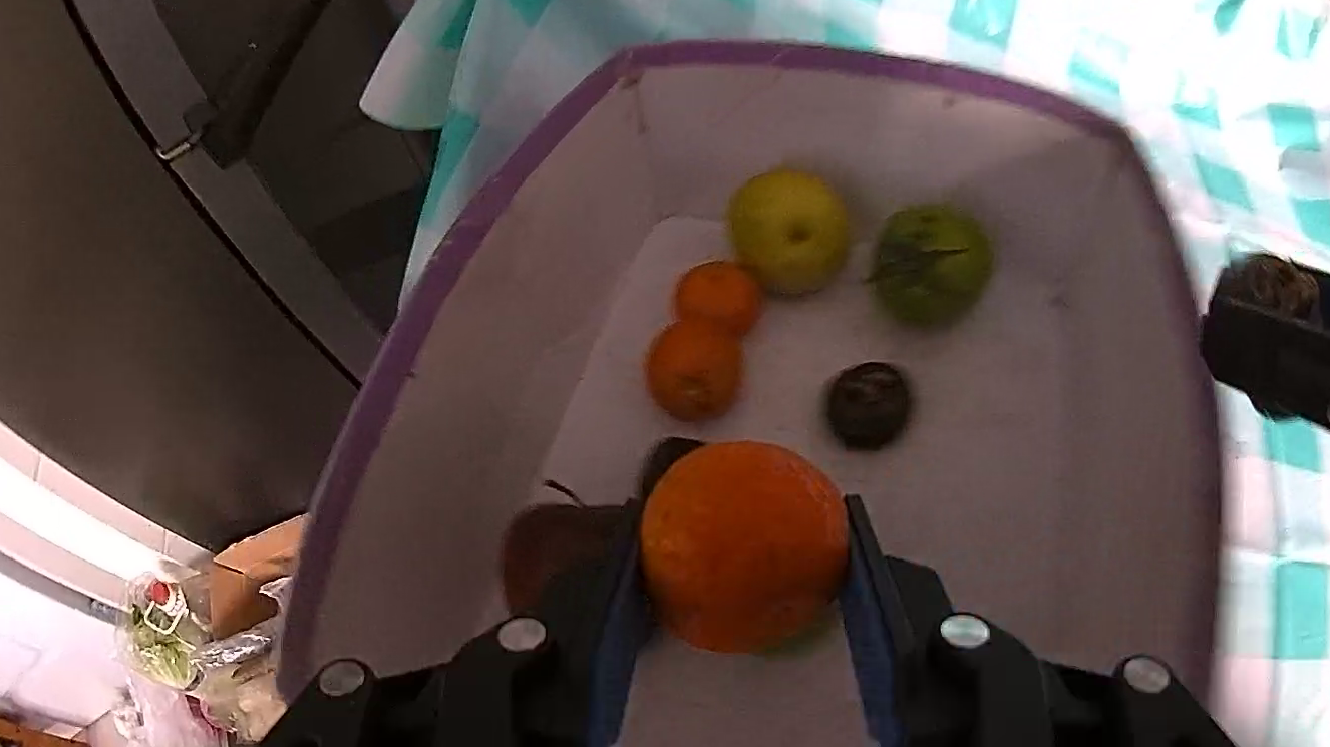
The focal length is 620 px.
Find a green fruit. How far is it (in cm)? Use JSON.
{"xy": [931, 264], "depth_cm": 26.6}
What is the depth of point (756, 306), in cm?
29.9
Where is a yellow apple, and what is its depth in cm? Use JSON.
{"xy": [787, 229], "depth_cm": 28.5}
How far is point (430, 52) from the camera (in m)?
0.268
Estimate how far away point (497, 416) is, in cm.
24.4
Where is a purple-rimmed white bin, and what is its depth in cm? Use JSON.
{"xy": [851, 58], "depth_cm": 25.9}
